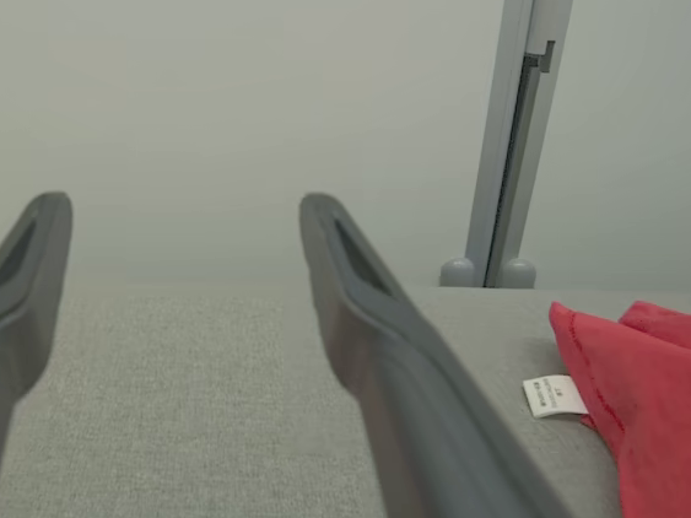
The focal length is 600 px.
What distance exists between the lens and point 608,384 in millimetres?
337

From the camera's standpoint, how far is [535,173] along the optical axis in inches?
29.45

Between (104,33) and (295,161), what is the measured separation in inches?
10.26

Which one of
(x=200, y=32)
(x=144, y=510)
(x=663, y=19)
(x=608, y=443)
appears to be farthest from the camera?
(x=663, y=19)

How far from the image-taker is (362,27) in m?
0.637

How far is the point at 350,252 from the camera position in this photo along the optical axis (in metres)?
0.093

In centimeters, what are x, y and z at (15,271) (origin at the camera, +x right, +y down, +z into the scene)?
(-4.7, 0.3, 8.0)

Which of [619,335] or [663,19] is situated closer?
[619,335]

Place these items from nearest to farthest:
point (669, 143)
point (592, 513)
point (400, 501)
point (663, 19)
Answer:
1. point (400, 501)
2. point (592, 513)
3. point (663, 19)
4. point (669, 143)

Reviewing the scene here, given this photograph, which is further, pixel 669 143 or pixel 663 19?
pixel 669 143

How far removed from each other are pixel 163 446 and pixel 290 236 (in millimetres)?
459

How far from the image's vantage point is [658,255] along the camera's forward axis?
818 mm

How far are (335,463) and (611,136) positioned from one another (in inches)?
22.57

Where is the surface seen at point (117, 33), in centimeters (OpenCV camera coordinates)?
(-24.3, -24.3, 60.0)

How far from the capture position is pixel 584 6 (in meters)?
0.662

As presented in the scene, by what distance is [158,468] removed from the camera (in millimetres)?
290

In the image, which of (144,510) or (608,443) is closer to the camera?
(144,510)

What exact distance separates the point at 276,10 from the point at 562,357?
42.7 cm

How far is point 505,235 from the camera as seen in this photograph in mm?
787

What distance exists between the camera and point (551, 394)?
0.366m

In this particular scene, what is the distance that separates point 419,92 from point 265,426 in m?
0.464

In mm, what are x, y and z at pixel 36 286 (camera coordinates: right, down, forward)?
(-42, 5, 78)

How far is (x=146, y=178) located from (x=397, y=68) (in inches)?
12.31
